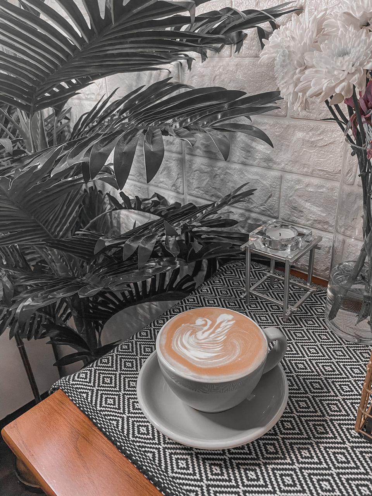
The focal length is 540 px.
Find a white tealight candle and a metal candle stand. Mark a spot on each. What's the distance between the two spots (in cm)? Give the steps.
White tealight candle: pixel (281, 233), depth ≈ 75.2 cm
Metal candle stand: pixel (283, 254), depth ≈ 70.9 cm
Gap in the image plane ≈ 2.9 cm
Depth gap = 75.2 - 70.9 = 4.3 cm
Straight-line distance = sqrt(gap in the image plane^2 + depth gap^2) = sqrt(2.9^2 + 4.3^2) = 5.2 cm
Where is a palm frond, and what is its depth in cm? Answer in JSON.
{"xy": [156, 123], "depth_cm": 69.6}
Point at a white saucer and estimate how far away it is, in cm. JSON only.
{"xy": [211, 424], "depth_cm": 56.0}
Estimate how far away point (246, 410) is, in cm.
57.1
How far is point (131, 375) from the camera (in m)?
0.641
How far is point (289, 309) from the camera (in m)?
0.738
